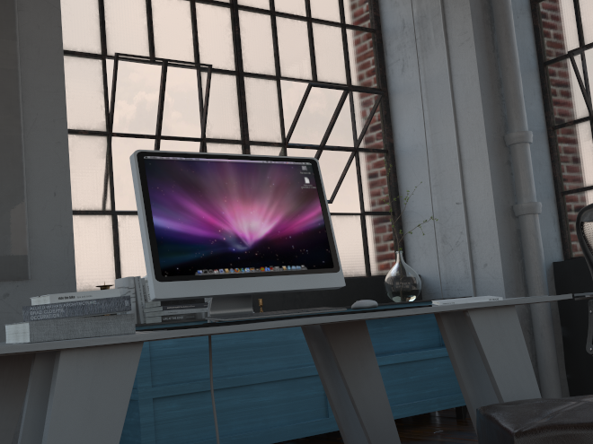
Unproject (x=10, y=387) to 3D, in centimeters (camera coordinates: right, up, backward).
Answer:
(-89, -52, -246)

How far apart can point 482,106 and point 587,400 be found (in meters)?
3.36

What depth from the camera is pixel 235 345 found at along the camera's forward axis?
3897 mm

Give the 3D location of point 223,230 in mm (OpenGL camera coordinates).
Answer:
(-234, -26, -2532)

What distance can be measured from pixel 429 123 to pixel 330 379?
2.59m

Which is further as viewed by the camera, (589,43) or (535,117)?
(535,117)

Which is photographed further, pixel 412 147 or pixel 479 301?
pixel 412 147

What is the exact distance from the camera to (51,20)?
401 centimetres

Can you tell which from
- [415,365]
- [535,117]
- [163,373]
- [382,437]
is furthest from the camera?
[535,117]

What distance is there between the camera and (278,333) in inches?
160

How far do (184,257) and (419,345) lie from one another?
2.76 meters

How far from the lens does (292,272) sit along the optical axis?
2.63 metres

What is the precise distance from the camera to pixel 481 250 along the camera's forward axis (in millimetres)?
5114

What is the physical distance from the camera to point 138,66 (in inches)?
176

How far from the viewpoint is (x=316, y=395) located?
4.14 meters

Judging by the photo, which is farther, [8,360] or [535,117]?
[535,117]

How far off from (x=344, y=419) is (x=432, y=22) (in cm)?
307

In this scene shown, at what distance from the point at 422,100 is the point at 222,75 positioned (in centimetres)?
144

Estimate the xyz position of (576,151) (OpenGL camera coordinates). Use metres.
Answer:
(1.84, 0.47, -5.33)

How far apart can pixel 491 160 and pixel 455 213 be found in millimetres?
439

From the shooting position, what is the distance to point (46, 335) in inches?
73.8

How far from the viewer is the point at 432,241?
545 cm

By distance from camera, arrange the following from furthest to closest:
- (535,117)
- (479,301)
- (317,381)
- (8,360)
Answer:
1. (535,117)
2. (317,381)
3. (479,301)
4. (8,360)
